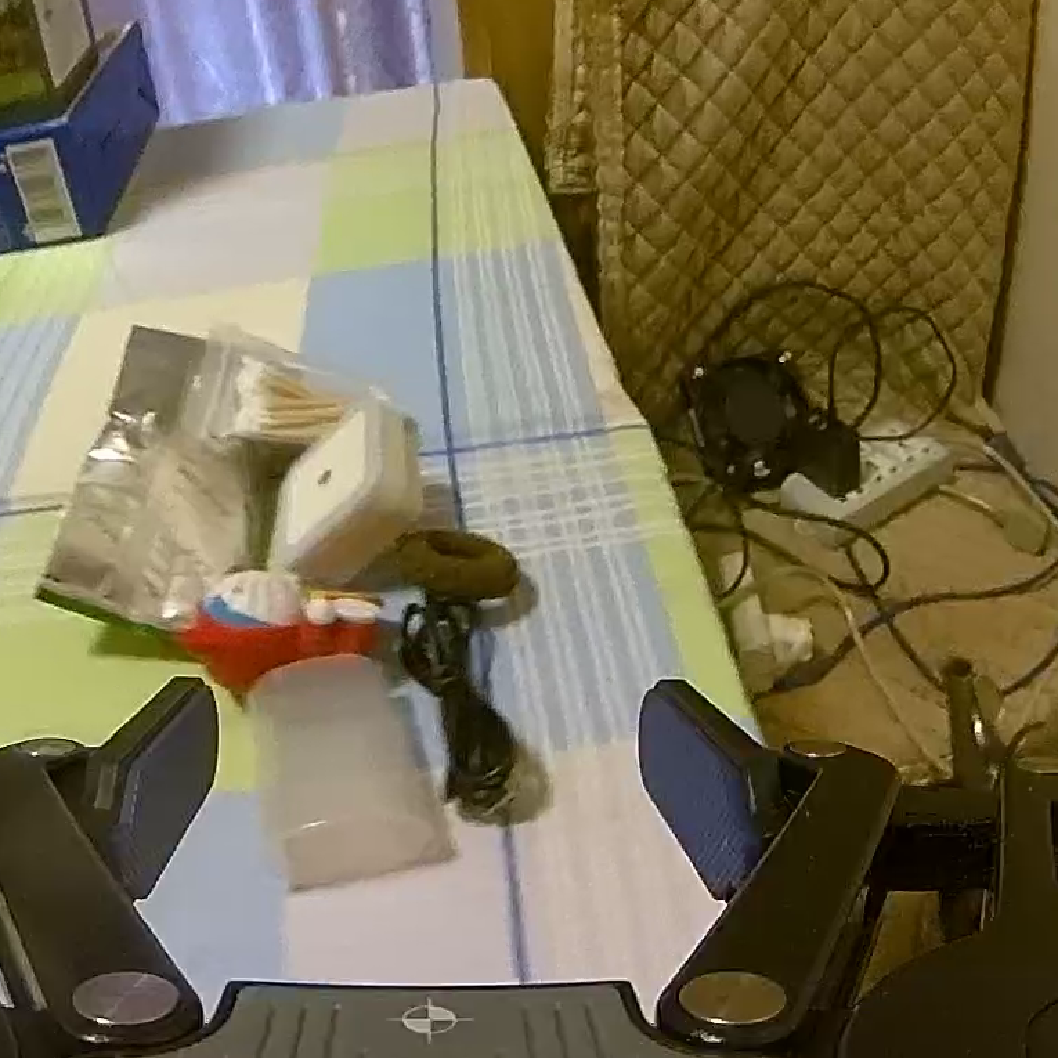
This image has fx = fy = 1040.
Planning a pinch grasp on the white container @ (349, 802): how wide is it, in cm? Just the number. 5.5
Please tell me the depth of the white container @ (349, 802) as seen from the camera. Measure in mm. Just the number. 337
